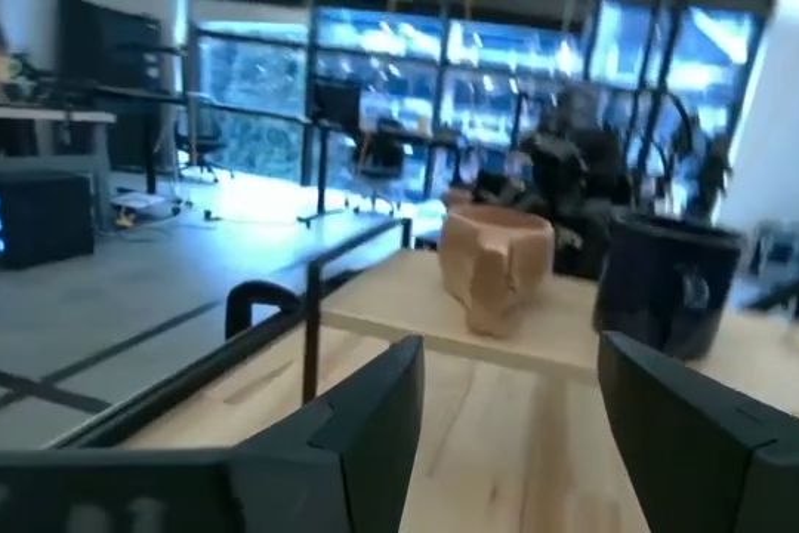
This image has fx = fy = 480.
After a left-right flip of the picture, where would the navy mug sit relative to the wooden cup: left or right?
A. left
B. right

A

To increase the gap between the navy mug and the wooden cup by moving only the navy mug, do I sweep it right or left in the image?
A. right
B. left

A

